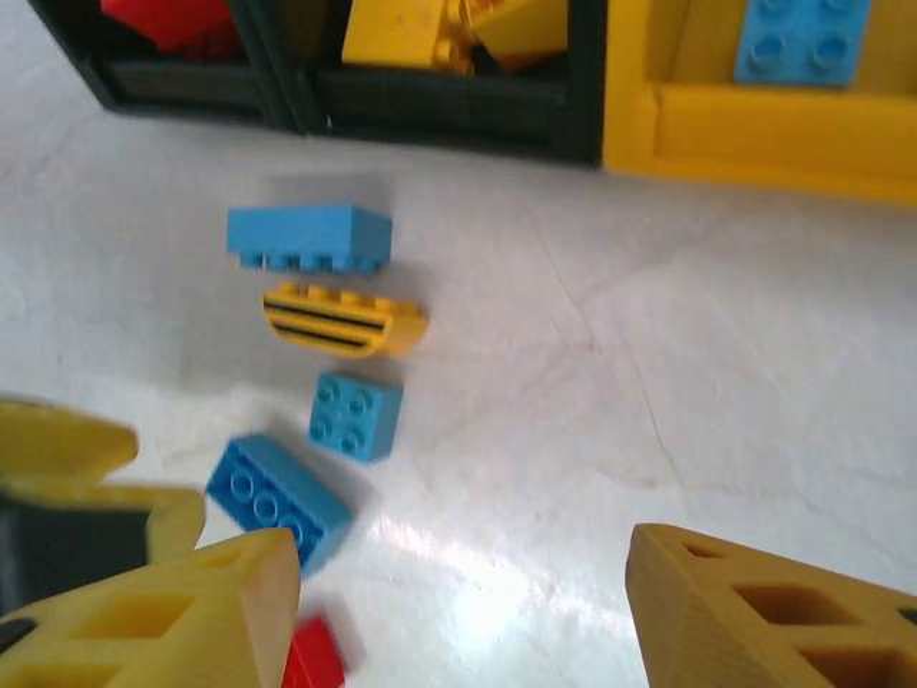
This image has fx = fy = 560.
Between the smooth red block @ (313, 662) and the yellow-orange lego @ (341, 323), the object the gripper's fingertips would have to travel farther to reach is the smooth red block.
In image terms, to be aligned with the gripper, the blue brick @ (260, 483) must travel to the right.
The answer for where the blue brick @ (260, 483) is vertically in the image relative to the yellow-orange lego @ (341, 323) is down.
